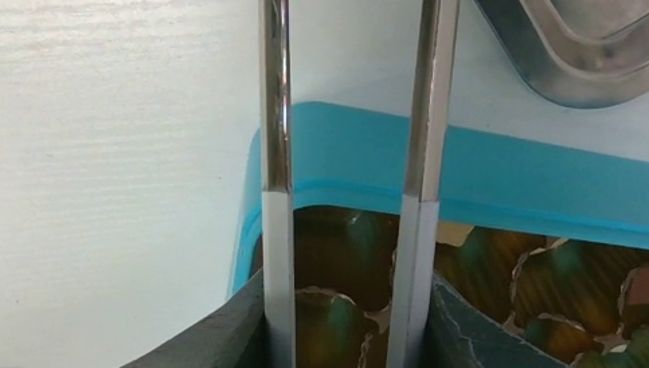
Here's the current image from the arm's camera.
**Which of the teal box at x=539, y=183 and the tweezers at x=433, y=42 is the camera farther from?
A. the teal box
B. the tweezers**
A. the teal box

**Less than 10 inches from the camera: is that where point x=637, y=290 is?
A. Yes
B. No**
A. Yes

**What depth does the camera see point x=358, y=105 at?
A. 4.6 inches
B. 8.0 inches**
B. 8.0 inches

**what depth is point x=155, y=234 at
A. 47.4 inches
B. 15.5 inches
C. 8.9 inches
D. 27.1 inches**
C. 8.9 inches

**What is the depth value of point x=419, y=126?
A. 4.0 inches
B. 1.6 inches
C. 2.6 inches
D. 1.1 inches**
A. 4.0 inches

